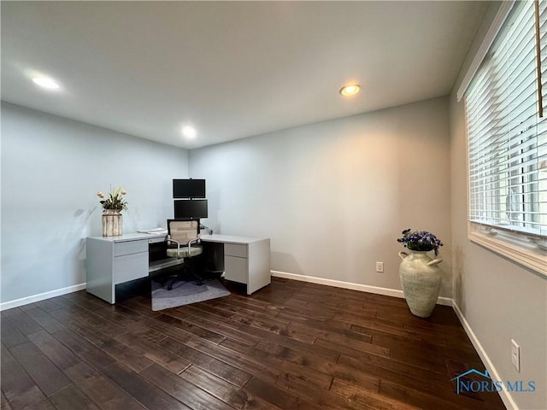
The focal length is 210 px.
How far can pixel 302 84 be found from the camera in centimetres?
217

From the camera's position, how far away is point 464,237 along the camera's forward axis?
6.40 ft

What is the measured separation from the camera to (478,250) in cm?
164

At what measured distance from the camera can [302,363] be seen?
1.54 meters

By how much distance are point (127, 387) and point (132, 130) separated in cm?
340

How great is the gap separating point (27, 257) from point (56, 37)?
2557 mm

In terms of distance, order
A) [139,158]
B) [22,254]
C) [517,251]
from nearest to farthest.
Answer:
[517,251], [22,254], [139,158]

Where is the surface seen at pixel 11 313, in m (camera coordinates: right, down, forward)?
(-2.85, 1.18, 2.31)

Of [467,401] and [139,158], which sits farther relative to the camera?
[139,158]

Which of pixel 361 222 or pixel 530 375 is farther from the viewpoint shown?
pixel 361 222

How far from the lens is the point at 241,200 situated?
12.6 ft

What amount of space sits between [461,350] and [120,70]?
12.1ft

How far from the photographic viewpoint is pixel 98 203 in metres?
3.21

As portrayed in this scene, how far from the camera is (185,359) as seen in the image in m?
1.61

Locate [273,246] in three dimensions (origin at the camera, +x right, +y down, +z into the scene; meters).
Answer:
(-0.01, 0.69, 3.52)

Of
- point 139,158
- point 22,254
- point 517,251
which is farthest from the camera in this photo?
point 139,158

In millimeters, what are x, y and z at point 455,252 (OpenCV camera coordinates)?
(1896, 493, 2209)

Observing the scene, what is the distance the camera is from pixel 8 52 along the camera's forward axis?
168cm

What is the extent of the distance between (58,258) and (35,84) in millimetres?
2079

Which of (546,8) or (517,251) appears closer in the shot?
(546,8)

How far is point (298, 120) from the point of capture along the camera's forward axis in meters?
3.05

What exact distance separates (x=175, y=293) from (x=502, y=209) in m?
3.49

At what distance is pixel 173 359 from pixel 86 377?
0.53m
